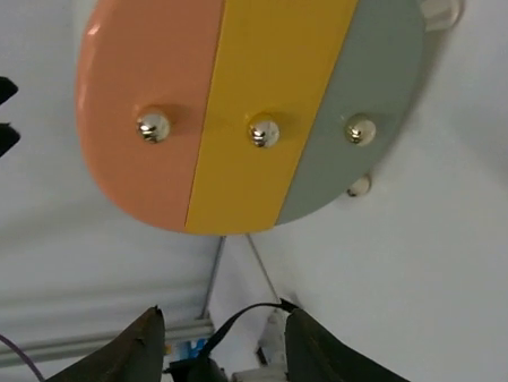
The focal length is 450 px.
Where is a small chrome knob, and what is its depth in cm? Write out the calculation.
Pixel: (264, 130)
Endpoints: (250, 133), (280, 133)
Span in pixels = 280 − 250 = 30 px
Actual span ≈ 2.0 cm
Distance from the camera = focal length × actual span ÷ span in pixels = 450 × 2.0 ÷ 30 = 30.0 cm
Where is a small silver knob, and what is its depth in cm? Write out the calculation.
Pixel: (153, 125)
Endpoints: (137, 128), (170, 128)
Span in pixels = 170 − 137 = 33 px
Actual span ≈ 2.0 cm
Distance from the camera = focal length × actual span ÷ span in pixels = 450 × 2.0 ÷ 33 = 27.3 cm
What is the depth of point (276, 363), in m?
0.597
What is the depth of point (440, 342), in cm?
34.8
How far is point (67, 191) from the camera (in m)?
0.708
